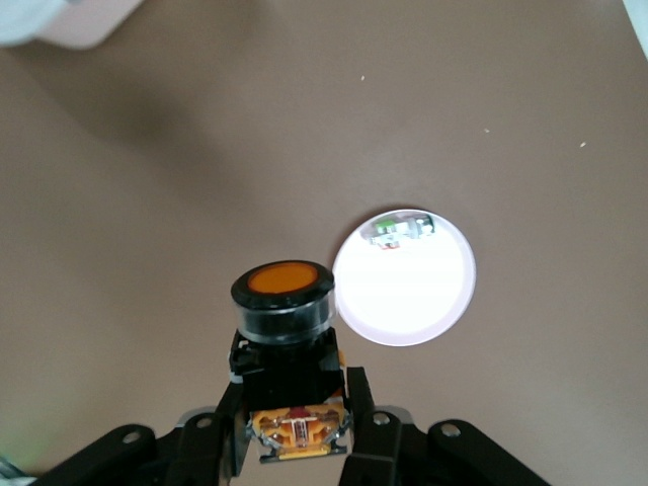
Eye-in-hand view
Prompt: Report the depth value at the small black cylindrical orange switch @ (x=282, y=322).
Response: 12.2 cm

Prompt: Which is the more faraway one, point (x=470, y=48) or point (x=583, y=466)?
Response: point (x=583, y=466)

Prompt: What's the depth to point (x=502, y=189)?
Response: 50.2 cm

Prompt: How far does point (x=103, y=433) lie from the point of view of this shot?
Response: 53.9 cm

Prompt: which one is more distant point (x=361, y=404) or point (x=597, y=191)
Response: point (x=597, y=191)

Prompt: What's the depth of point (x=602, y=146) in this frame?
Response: 49.7 cm

